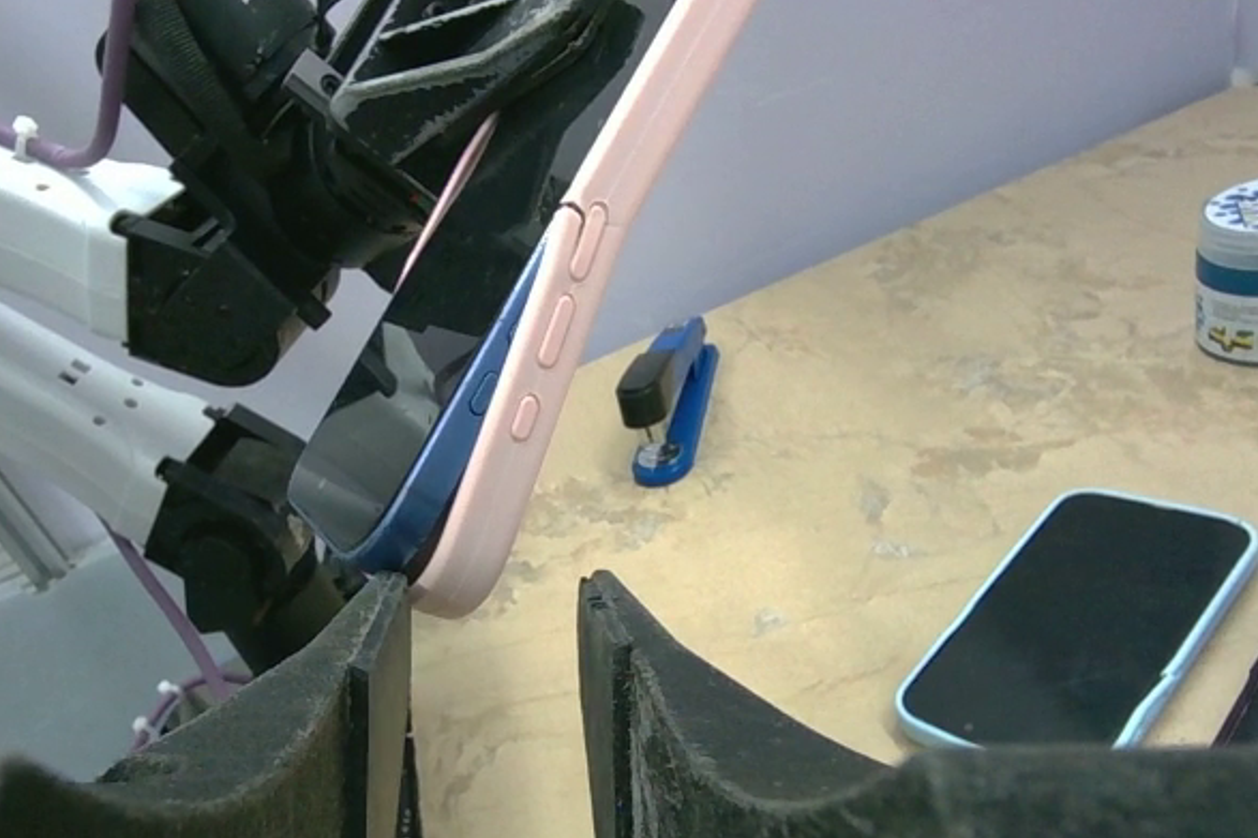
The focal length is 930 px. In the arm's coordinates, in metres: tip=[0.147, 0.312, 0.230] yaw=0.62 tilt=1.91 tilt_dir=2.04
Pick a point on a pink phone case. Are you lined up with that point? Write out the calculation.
Pink phone case: pixel (704, 22)
Spot straight below the gripper: (493, 588)
Offset right in the image ≈ 0.059 m
Offset up in the image ≈ 0.035 m
Image right, in the arm's axes = (cos(yaw), sin(yaw)) = (cos(0.62), sin(0.62)) = (0.814, 0.581)
Image up, in the arm's axes = (-sin(yaw), cos(yaw)) = (-0.581, 0.814)
Move = offset right × image right + offset up × image up = 0.059 × (0.814, 0.581) + 0.035 × (-0.581, 0.814) = (0.028, 0.063) m
Target = tip + move = (0.147, 0.312) + (0.028, 0.063) = (0.175, 0.375) m
Distance to move = √(0.028² + 0.063²) = 0.069 m
Lined up (within 0.02 m)? 0.069 ≥ 0.02, so no
